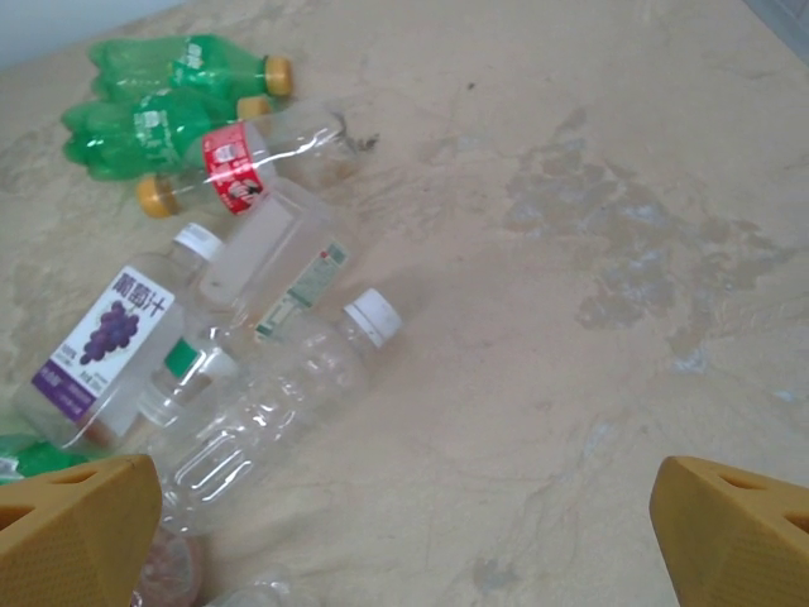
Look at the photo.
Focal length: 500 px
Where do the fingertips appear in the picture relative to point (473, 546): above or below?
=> above
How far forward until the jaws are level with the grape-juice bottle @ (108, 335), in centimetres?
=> 19.8
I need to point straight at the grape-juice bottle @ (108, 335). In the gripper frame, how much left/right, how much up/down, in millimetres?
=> left by 189 and down by 88
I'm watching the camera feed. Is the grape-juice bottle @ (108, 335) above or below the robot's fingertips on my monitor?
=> above
